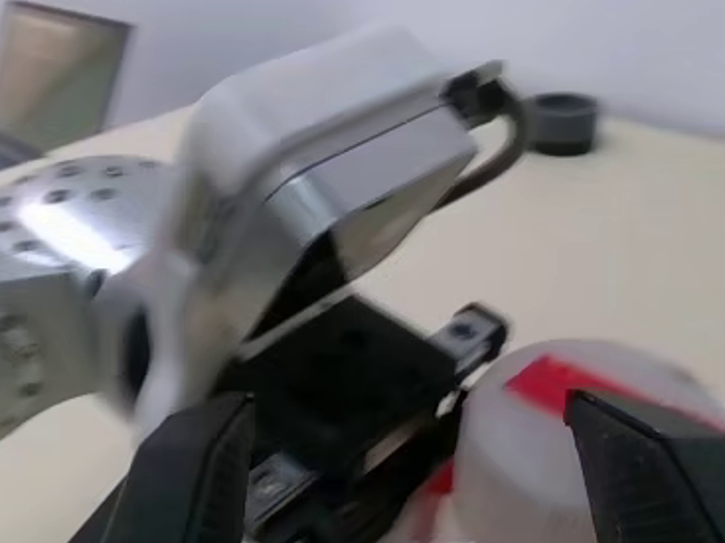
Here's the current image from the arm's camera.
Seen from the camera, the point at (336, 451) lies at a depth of 0.14 m.
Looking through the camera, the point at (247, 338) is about 0.16 m away.
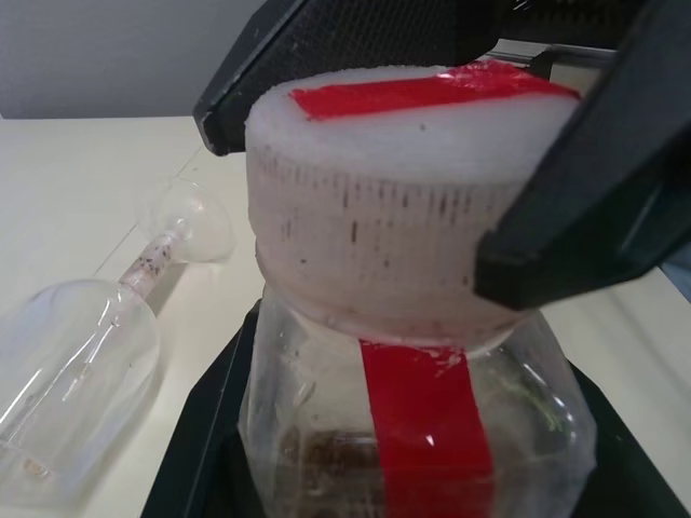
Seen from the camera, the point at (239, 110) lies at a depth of 0.06 m.
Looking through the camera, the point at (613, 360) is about 0.24 m away.
